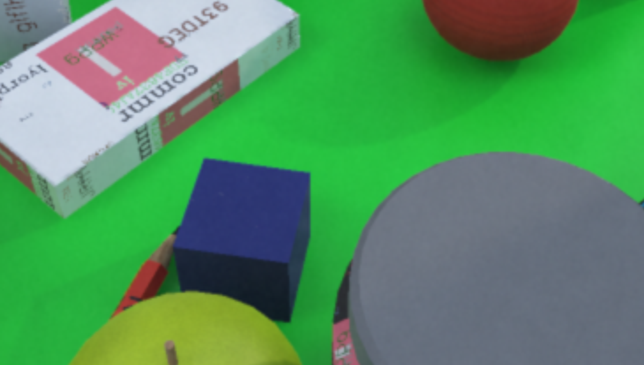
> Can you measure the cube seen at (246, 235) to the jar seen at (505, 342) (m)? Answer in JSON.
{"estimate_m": 0.132}
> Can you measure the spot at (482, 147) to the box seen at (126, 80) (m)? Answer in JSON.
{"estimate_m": 0.145}
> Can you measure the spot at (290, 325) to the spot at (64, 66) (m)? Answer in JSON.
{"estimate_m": 0.139}
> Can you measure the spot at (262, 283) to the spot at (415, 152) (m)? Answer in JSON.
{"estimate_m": 0.098}
